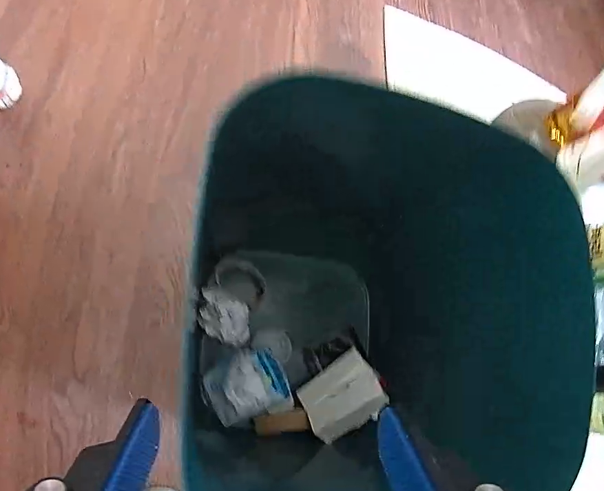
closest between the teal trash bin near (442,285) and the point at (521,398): The point at (521,398).
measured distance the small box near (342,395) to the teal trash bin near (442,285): 13.5 centimetres.
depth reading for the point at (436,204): 30.8 centimetres.
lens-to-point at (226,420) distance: 36.7 centimetres.
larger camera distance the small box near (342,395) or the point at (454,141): The small box near (342,395).
